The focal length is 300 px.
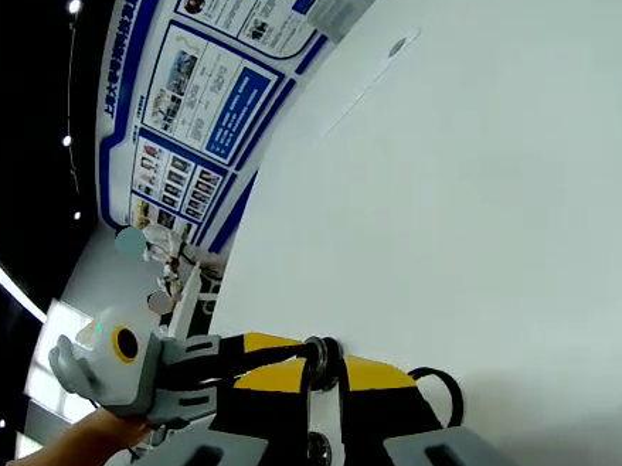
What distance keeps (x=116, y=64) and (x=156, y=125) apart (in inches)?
29.42

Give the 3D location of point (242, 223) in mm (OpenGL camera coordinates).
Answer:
(-201, 28, -872)

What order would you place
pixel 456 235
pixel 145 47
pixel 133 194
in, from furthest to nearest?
pixel 133 194 → pixel 145 47 → pixel 456 235

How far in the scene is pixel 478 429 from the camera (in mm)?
96

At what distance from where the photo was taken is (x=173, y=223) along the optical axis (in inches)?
143.00

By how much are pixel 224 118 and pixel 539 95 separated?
262.9 centimetres

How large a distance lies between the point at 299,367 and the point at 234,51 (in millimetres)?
2381

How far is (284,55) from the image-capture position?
1.949 meters

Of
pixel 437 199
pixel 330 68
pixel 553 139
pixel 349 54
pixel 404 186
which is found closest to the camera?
pixel 553 139

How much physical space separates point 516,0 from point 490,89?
4.73 inches

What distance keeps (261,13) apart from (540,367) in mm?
2288

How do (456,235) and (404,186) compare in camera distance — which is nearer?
(456,235)

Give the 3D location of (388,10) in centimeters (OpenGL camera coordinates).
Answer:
(17.3, 50.6, -52.9)

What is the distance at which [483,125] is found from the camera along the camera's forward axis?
6.67 inches

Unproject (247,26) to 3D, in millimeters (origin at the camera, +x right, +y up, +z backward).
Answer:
(-479, 1477, -1751)

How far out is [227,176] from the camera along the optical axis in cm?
296.1

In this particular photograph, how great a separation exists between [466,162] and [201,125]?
271.3cm

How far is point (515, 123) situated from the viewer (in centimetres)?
14.4

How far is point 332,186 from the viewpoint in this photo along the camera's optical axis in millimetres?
373

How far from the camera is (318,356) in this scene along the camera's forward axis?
207mm

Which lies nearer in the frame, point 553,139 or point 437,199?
point 553,139

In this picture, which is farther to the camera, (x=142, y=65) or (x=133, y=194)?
(x=133, y=194)

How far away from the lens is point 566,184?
0.103m
